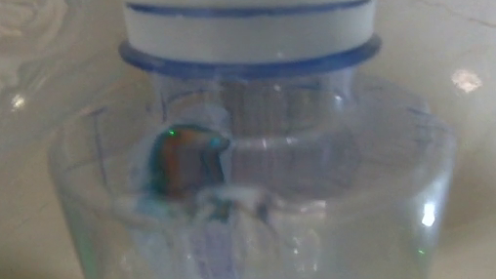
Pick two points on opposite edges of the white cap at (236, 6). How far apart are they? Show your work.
True size: about 4.9 cm
Opposite edges: (125, 6), (374, 6)
Apparent size = 374 - 125 = 249 px
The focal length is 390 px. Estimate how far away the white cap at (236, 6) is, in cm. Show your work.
Distance = focal length * true size / apparent size = 390 * 4.9 / 249 = 7.7 cm
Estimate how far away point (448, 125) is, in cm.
8.5
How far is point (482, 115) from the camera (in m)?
0.084
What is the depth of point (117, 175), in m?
0.093
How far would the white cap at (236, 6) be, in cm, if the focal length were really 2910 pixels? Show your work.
Distance = focal length * true size / apparent size = 2910 * 4.9 / 249 = 57.3 cm
